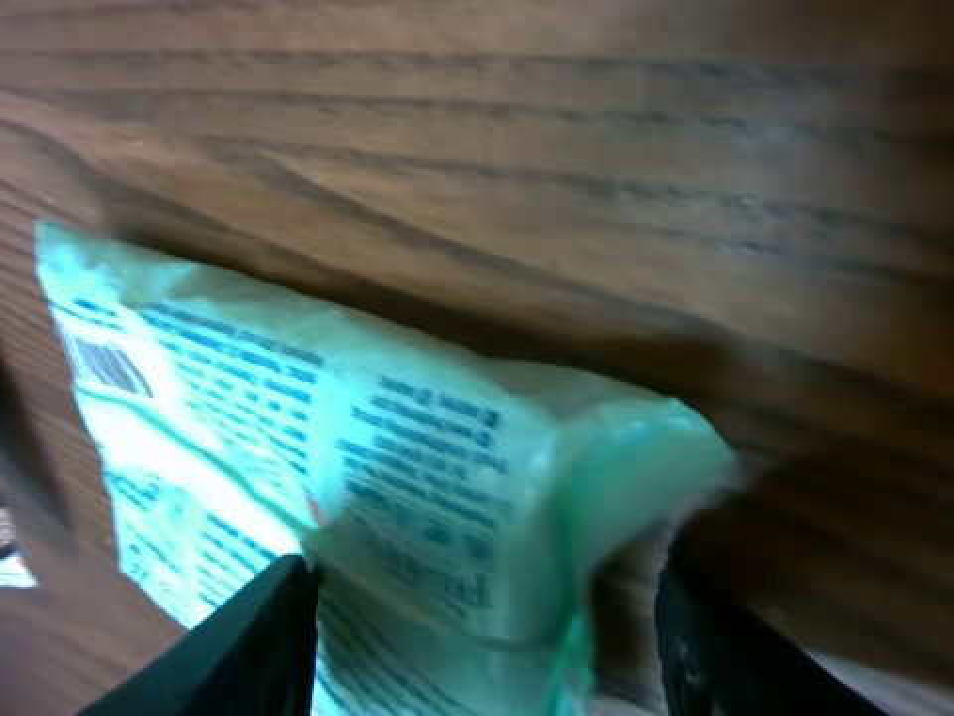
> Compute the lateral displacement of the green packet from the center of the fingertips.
Probably 2.6 cm to the left.
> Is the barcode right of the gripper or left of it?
Looks like left.
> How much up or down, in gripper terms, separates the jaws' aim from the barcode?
Go 2.4 cm up.
